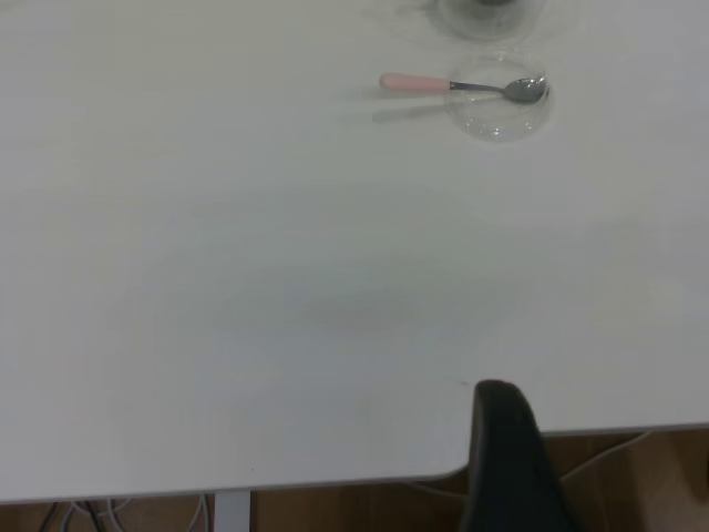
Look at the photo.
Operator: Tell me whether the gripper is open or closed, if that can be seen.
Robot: It can't be told for certain, since only one dark finger-like part is visible at the bottom edge.
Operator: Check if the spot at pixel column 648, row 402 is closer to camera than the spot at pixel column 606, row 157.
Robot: Yes.
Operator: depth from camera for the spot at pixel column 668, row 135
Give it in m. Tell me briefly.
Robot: Depth: 0.556 m.
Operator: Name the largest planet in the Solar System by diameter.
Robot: Jupiter is the largest planet in the Solar System.
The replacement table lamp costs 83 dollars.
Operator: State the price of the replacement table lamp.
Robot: 83 dollars
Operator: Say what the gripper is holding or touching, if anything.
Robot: The gripper doesn't appear to be holding anything.
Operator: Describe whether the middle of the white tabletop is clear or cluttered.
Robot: The middle of the tabletop is clear.
